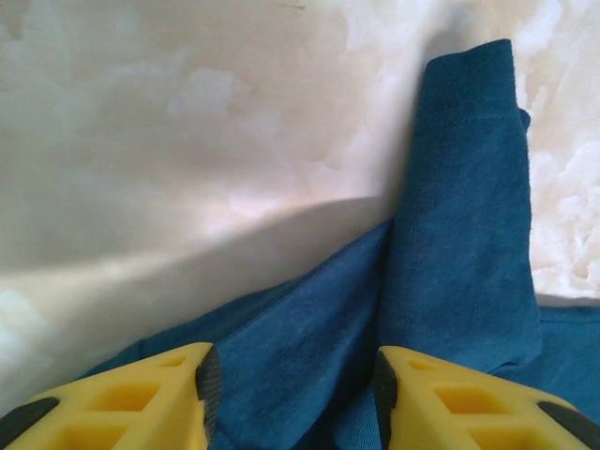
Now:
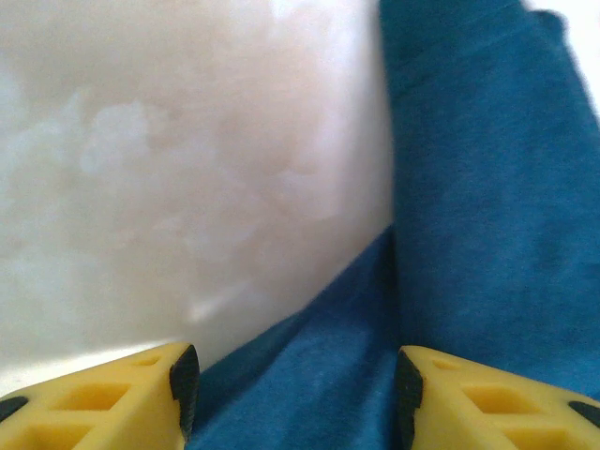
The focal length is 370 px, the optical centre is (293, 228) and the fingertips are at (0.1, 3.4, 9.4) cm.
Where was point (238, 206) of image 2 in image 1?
[278, 178]
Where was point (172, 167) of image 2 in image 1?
[239, 132]
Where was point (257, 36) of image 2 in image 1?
[331, 56]
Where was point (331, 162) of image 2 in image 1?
[352, 165]
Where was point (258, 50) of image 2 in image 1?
[329, 66]
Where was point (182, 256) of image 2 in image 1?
[224, 205]
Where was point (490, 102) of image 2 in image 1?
[483, 154]
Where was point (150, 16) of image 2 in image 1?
[261, 12]
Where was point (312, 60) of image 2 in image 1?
[362, 88]
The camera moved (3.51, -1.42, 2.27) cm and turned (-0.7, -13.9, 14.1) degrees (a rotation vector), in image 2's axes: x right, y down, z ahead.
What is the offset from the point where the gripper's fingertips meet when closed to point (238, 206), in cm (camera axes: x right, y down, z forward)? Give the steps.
Match in image 1: (278, 178)
Lens distortion: small
Corrected for the turn = (278, 178) rotated by (0.7, 13.9, -14.1) degrees = (355, 167)
Disparity in x = 355 - 238 = 117 px
Pixels from centre = 355 - 293 = 62 px
Depth = (focal length × move right - pixels from centre × move ahead) / disparity = (370 × 3.51 - 62 × 2.27) / 117 = (1298.7 - 140.74) / 117 = 1157.96 / 117 = 9.9 cm
Right of the camera = (x - centre x) × depth / focal length = (238 - 293) × 9.9 / 370 = -1.5 cm
Down from the camera = (y - centre y) × depth / focal length = (206 - 228) × 9.9 / 370 = -0.6 cm
Offset = (right, down, depth) - fingertips = (-1.5, -0.6, 9.9) - (0.1, 3.4, 9.4) = (-1.6, -4.0, 0.5) cm
Between the fingers? no
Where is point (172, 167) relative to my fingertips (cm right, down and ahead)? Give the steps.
Match in image 1: (239, 132)
Lens distortion: small
Corrected for the turn = (239, 132) rotated by (0.7, 13.9, -14.1) degrees = (306, 133)
Disparity in x = 306 - 172 = 134 px
Pixels from centre = 306 - 293 = 13 px
Depth = (focal length × move right - pixels from centre × move ahead) / disparity = (370 × 3.51 - 13 × 2.27) / 134 = (1298.7 - 29.51) / 134 = 1269.19 / 134 = 9.5 cm
Right of the camera = (x - centre x) × depth / focal length = (172 - 293) × 9.5 / 370 = -3.1 cm
Down from the camera = (y - centre y) × depth / focal length = (167 - 228) × 9.5 / 370 = -1.6 cm
Offset = (right, down, depth) - fingertips = (-3.1, -1.6, 9.5) - (0.1, 3.4, 9.4) = (-3.2, -5.0, 0.1) cm
Between the fingers? no
